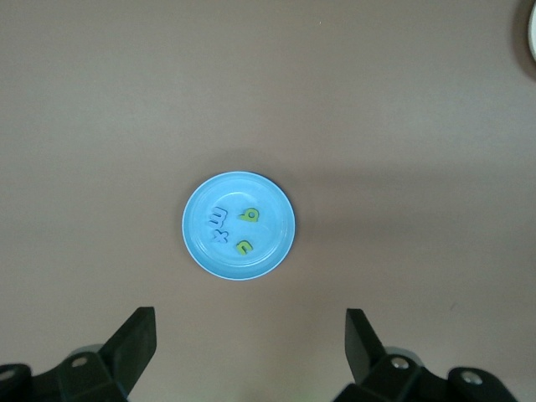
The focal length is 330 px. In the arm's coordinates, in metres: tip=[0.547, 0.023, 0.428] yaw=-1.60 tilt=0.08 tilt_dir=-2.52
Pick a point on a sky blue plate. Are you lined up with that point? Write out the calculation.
Sky blue plate: pixel (239, 225)
Going straight down, the gripper lands at: (253, 202)
Offset right in the picture ≈ -0.027 m
Offset up in the picture ≈ -0.043 m
Picture right, in the arm's axes = (cos(yaw), sin(yaw)) = (cos(-1.60), sin(-1.60)) = (-0.029, -1.000)
Picture up, in the arm's axes = (-sin(yaw), cos(yaw)) = (1.000, -0.029)
Move = offset right × picture right + offset up × picture up = -0.027 × (-0.029, -1.000) + (-0.043) × (1.000, -0.029) = (-0.042, 0.028) m
Goal = tip + move = (0.547, 0.023) + (-0.042, 0.028) = (0.505, 0.051) m
Length of the move = √((-0.042)² + 0.028²) = 0.050 m
Lined up (within 0.02 m)? 0.050 ≥ 0.02, so no
